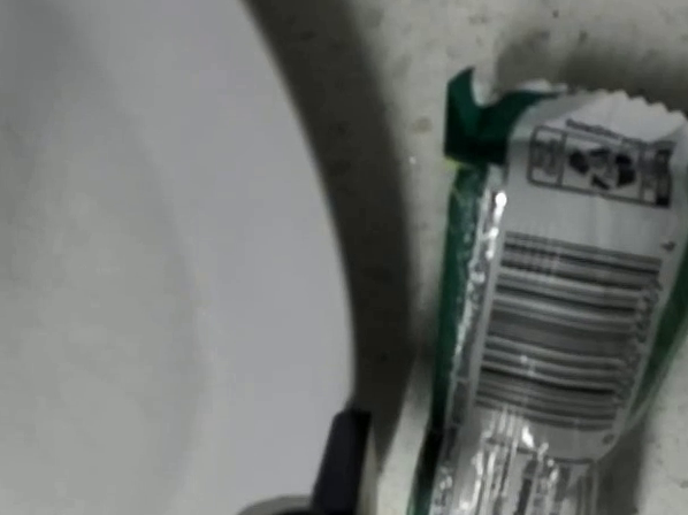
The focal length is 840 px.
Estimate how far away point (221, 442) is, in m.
0.175
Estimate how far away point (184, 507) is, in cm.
18.5
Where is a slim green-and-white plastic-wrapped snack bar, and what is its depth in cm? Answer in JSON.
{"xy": [604, 190], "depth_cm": 12.8}
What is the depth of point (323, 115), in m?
0.148
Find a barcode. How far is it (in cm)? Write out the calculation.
Pixel: (573, 299)
Opposite edges: (550, 423), (583, 244)
Span in pixels = √((583 − 550)² + (423 − 244)²) = 182 px
True span ≈ 3.1 cm
Depth = focal length × true span ÷ span in pixels = 840 × 3.1 ÷ 182 = 14.3 cm
